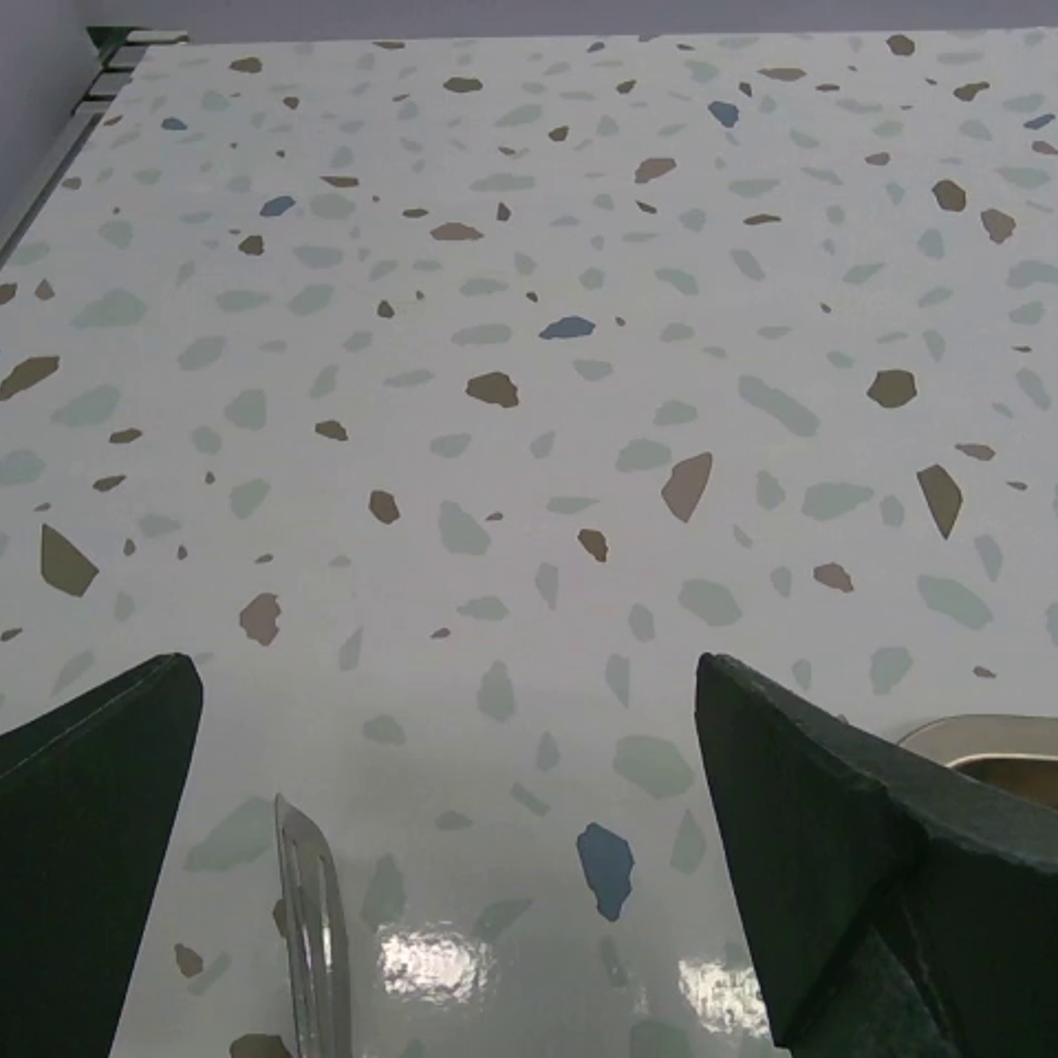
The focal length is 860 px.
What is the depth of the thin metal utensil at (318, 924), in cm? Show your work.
True span ≈ 1.3 cm
Endpoints: (284, 928), (341, 923)
Span in pixels = √((341 − 284)² + (928 − 923)²) = 57 px
Distance from the camera = focal length × true span ÷ span in pixels = 860 × 1.3 ÷ 57 = 19.6 cm
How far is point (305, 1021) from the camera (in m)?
0.185
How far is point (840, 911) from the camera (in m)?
0.091
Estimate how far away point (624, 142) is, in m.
0.369
